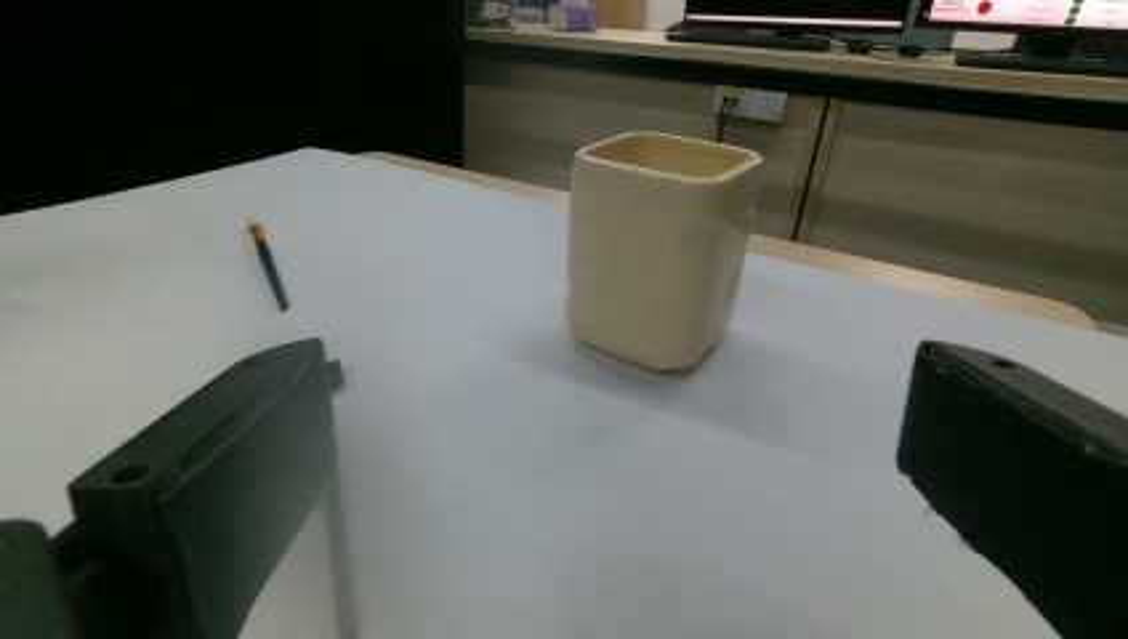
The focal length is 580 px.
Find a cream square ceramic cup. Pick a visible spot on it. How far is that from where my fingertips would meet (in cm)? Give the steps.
Where the fingertips would meet: pixel (608, 361), depth: about 11.2 cm
Cream square ceramic cup: pixel (663, 187), depth: about 26.3 cm
Ahead = object depth - fingertip depth = 26.3 - 11.2 = 15.1 cm
Right of the fingertips: about 3.8 cm
Down from the fingertips: about -6.8 cm
Straight-line distance = sqrt(ahead^2 + right^2 + down^2) = sqrt(15.1^2 + 3.8^2 + (-6.8)^2) = 17.0 cm
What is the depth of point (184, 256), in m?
0.428
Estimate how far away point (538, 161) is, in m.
1.775
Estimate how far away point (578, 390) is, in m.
0.302
